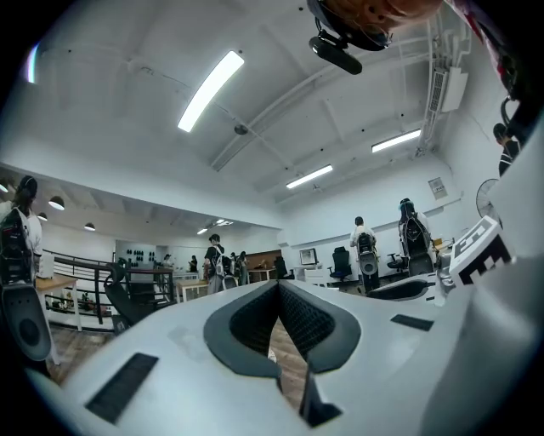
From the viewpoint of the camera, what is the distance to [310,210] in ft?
13.364

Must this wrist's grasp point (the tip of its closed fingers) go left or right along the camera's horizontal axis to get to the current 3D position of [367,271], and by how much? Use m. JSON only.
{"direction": "right", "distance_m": 1.727}

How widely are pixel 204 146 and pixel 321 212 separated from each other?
3587 millimetres

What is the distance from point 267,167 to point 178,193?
2.150 metres

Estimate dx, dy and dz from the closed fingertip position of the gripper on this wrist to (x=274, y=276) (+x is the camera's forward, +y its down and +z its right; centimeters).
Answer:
(461.8, 224.0, 2.0)

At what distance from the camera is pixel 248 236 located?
18.901 ft

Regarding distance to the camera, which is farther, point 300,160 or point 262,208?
point 262,208

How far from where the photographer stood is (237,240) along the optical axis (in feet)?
19.684

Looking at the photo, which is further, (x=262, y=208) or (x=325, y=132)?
(x=262, y=208)

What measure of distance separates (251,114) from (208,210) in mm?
1999

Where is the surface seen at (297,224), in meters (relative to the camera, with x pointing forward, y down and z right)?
(4.295, 0.233, 0.804)

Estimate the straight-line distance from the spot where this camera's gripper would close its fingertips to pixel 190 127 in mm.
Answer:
2000

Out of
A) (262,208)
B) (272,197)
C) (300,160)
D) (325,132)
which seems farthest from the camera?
(272,197)

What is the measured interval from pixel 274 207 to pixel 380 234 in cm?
335.9

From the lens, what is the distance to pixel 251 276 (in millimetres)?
5479

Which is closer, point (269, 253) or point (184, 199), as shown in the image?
point (184, 199)

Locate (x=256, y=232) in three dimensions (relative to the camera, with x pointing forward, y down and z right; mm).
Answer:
(5554, 638, -789)

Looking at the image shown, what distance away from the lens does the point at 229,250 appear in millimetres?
6111

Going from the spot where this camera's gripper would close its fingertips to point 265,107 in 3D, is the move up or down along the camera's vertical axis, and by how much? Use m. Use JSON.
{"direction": "up", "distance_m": 1.875}

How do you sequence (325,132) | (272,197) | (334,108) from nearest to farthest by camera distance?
(334,108) → (325,132) → (272,197)

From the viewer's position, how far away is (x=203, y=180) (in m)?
2.517

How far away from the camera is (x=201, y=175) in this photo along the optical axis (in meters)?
2.483

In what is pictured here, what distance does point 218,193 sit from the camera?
275.7 centimetres

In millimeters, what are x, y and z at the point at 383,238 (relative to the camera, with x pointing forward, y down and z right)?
(2778, 545, 2912)

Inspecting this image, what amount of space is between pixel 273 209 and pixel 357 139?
318.0cm

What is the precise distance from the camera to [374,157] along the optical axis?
9.255 feet

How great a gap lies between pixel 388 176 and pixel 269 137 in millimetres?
3287
